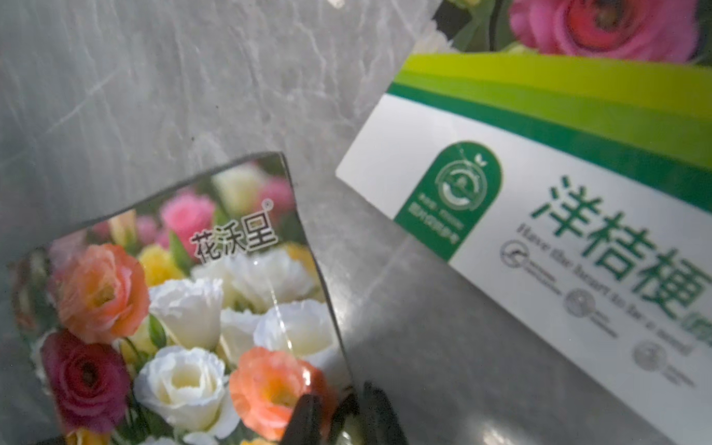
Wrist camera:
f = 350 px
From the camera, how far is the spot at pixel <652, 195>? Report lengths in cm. About 6.6cm from the camera.
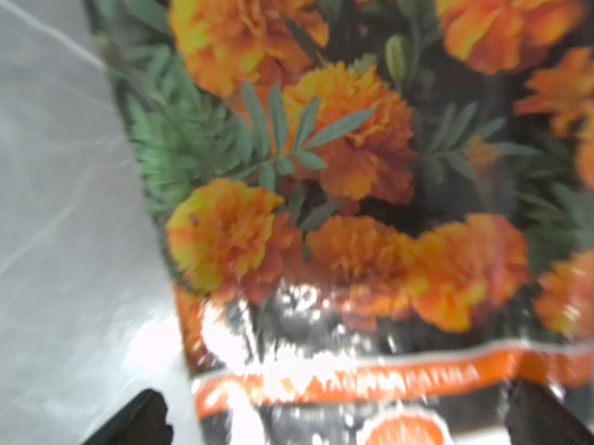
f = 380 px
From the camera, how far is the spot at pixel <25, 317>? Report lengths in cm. About 10.9cm from the camera.
